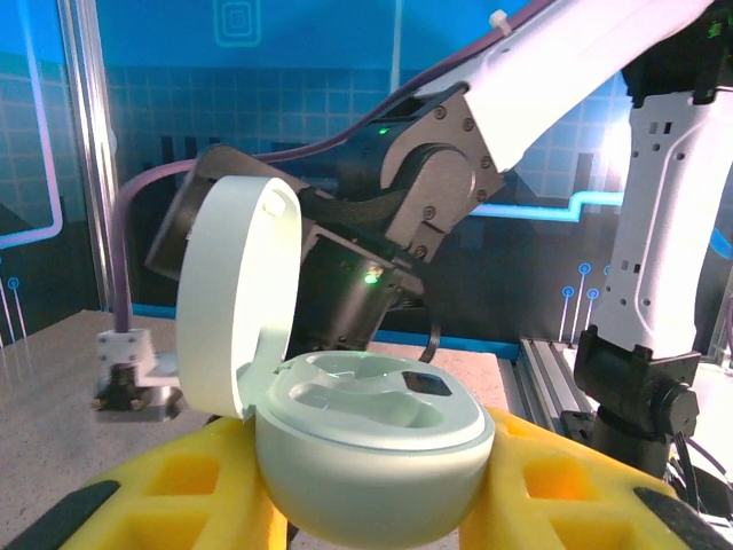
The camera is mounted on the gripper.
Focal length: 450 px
Prompt: I'd like the distance from the camera to the point at (267, 433). Answer in m. Number only.
Response: 0.064

Prompt: I'd like the distance from the camera to the point at (694, 264). Answer in m. Number only.
Response: 0.339

Prompt: I'd like the distance from the camera to the point at (46, 251). Answer in m. Number only.
Response: 0.697

Prompt: I'd like the distance from the camera to the point at (289, 122). Answer in m. Number only.
Response: 0.699

Prompt: I'd like the distance from the camera to the point at (675, 50). Answer in m. Number only.
Response: 0.306

